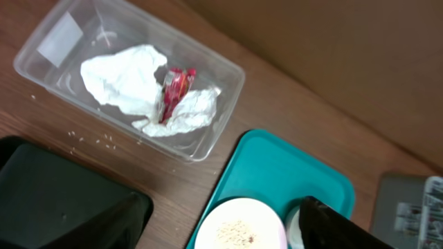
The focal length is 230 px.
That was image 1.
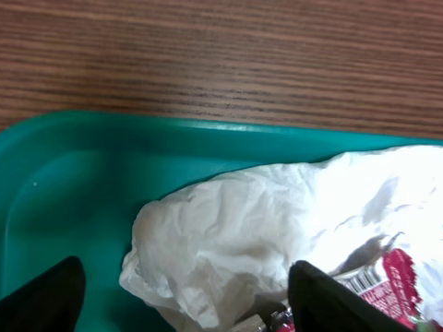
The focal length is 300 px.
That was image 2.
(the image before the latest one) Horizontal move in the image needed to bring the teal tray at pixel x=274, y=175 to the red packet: left.
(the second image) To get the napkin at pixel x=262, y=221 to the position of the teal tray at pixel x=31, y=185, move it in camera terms 0.091 metres to the left, 0.013 metres up and 0.009 metres forward.
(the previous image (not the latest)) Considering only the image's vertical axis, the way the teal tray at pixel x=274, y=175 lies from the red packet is down.
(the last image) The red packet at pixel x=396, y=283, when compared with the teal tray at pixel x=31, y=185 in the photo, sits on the right.
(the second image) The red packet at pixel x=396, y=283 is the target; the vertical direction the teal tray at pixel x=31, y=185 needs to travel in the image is down.
